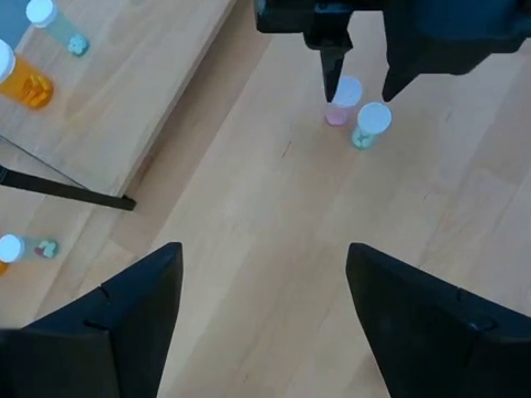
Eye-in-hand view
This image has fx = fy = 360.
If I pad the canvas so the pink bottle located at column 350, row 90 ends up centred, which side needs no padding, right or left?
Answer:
left
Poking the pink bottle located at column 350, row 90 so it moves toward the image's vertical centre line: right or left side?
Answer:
right
